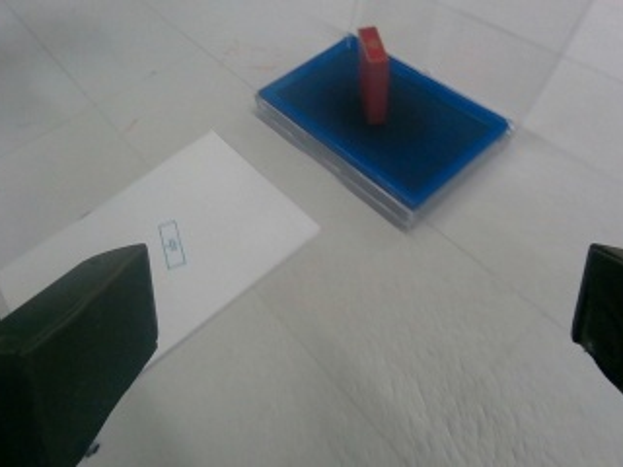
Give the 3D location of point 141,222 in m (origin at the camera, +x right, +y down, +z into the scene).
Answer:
(-0.097, -0.006, 0.244)

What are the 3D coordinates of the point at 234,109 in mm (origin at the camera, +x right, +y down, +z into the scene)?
(-52, -84, 290)

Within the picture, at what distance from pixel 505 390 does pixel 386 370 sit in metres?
0.050

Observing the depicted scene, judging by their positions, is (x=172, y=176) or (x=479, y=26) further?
(x=479, y=26)

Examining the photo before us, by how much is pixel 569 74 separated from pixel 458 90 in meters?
0.075

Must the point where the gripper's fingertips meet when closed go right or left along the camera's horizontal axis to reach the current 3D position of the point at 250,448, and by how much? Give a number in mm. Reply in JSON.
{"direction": "left", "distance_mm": 37}

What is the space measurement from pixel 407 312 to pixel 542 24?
255 mm

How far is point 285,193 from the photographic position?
245mm

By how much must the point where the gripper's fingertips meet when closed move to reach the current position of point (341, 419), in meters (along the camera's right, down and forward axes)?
(0.000, 0.069, 0.064)

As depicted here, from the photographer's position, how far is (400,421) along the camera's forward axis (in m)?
0.173

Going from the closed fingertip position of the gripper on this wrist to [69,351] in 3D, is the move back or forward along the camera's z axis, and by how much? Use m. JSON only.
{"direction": "back", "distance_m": 0.049}

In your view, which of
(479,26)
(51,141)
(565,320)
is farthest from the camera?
(479,26)

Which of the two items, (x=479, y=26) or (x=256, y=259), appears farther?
(x=479, y=26)

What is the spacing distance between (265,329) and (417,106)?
0.516 feet

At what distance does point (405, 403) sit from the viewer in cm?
17.6

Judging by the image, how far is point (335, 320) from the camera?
7.86 inches

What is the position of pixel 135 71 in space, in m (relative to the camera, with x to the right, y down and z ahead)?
(-0.135, -0.125, 0.327)

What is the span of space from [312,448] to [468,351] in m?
0.079

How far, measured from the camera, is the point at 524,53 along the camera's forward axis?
29.1 centimetres

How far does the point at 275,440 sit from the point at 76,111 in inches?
10.54

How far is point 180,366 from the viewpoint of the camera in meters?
0.196

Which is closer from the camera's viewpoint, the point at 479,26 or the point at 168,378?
the point at 168,378

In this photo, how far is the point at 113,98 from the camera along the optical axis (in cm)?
31.2

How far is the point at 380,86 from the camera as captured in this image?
0.748 ft

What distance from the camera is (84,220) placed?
0.820 ft

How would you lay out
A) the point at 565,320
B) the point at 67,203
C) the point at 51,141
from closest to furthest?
the point at 565,320 → the point at 67,203 → the point at 51,141

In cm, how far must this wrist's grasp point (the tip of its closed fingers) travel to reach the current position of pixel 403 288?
10.0
